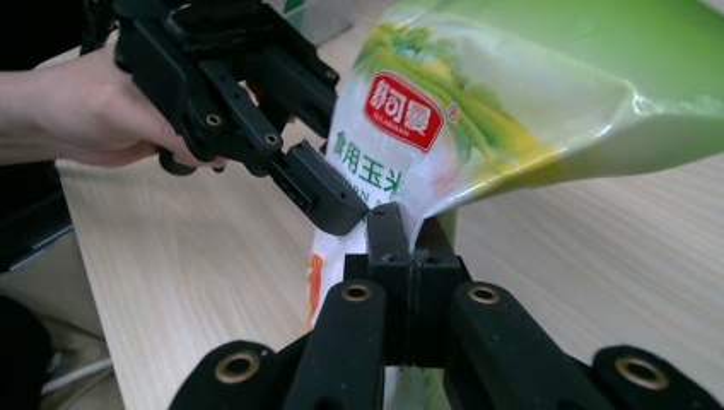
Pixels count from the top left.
Operator: In terms of depth, which comes first from the camera: the bag at 513,110 or pixel 601,251?
Robot: bag at 513,110
Operator: Give me the depth of pixel 432,217. In centimeters, please. A rough figure will do. Digits only.
Robot: 10
Operator: Give me the range from the camera to pixel 38,234. In centimeters, please. A rough figure will do. Digits only.
Robot: 121
